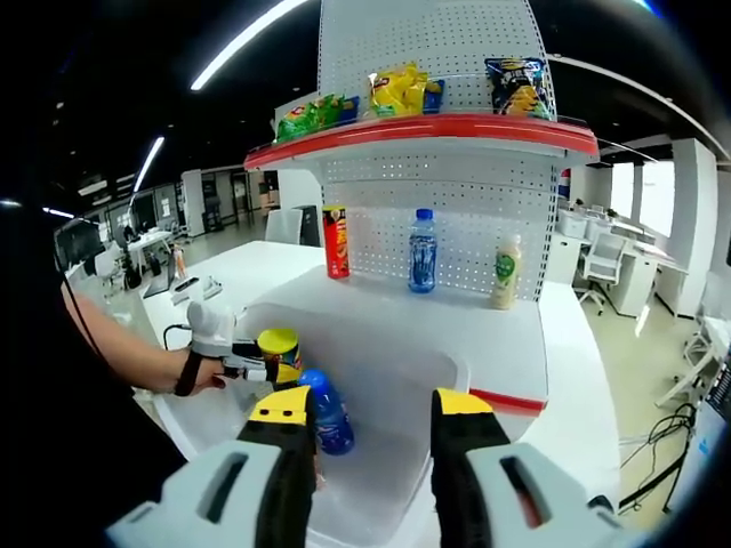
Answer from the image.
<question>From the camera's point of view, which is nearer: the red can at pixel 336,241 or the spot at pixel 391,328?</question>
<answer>the spot at pixel 391,328</answer>
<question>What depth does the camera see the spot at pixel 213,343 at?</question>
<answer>roughly 262 millimeters</answer>
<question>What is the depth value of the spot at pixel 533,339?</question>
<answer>roughly 393 millimeters</answer>
